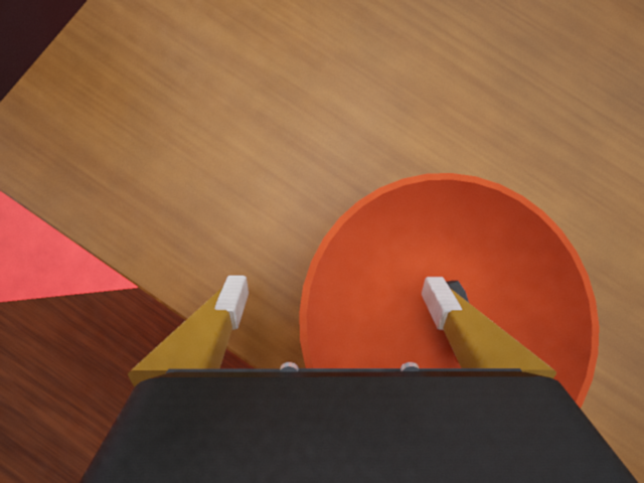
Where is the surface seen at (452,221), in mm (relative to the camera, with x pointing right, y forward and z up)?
(66, 144, 10)

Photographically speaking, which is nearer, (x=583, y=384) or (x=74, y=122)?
(x=583, y=384)

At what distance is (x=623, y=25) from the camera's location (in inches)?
6.77

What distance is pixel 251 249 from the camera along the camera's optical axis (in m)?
0.153

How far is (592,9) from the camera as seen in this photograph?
172 millimetres

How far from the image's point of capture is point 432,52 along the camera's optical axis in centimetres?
16.7

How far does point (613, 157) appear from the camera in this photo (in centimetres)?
16.4

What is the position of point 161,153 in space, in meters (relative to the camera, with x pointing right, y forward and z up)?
(-0.088, 0.157, 0.049)

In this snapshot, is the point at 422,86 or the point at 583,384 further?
the point at 422,86

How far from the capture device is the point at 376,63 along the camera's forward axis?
16.5 cm

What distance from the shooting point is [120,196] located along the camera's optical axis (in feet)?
0.505

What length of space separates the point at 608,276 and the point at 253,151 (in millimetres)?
208

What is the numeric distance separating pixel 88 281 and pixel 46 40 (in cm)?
85.0

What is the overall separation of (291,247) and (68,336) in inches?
9.77

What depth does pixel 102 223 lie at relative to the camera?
0.152m

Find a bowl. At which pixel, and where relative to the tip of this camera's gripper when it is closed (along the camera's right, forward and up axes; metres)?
(451, 243), offset (0.061, 0.015, 0.020)

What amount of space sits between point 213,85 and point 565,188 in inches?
8.17
